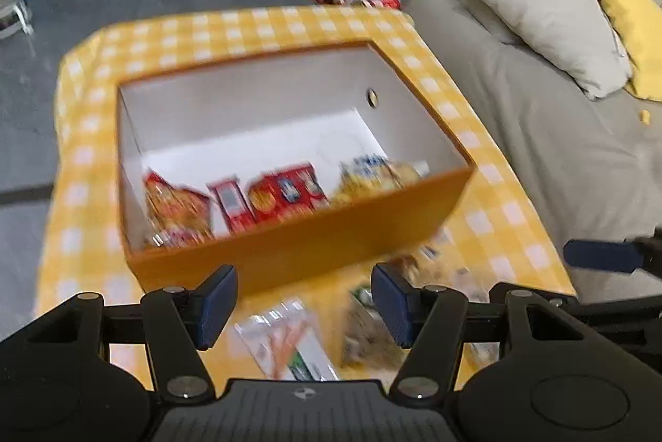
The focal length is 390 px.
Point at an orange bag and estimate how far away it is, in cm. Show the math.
Location: (176, 206)
Edges: (147, 210), (211, 203)
Span in pixels = √((211 - 147)² + (210 - 203)²) = 64 px
Actual span ≈ 6.2 cm
Depth = focal length × actual span / span in pixels = 390 × 6.2 / 64 = 37.8 cm
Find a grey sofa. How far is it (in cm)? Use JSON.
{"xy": [566, 143], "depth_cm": 57.4}
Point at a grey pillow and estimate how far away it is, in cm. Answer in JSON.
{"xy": [545, 11], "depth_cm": 65.2}
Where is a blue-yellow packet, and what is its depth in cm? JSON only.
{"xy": [376, 174], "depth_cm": 38.2}
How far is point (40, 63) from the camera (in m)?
1.258
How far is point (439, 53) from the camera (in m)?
0.850
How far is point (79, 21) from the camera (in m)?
1.478
